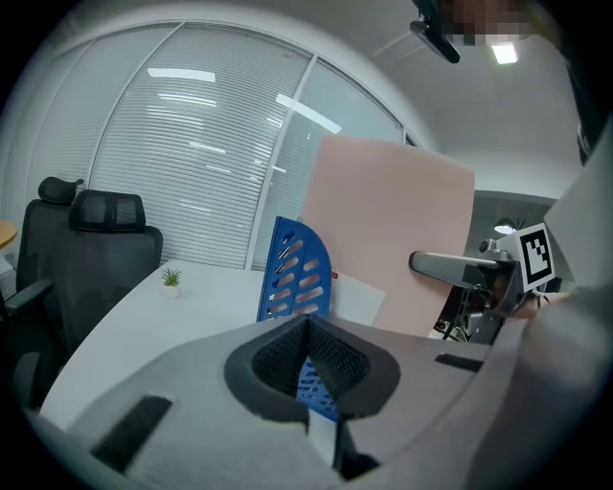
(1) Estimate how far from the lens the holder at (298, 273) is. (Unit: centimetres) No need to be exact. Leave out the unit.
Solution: 21
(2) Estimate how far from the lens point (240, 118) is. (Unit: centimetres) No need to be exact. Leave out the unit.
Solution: 69
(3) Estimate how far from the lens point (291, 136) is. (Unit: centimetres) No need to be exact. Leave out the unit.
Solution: 85
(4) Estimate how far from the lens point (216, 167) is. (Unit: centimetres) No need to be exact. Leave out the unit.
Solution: 70
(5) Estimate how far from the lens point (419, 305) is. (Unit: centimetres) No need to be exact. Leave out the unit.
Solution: 15
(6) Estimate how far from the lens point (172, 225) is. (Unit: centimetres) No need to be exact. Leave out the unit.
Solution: 65
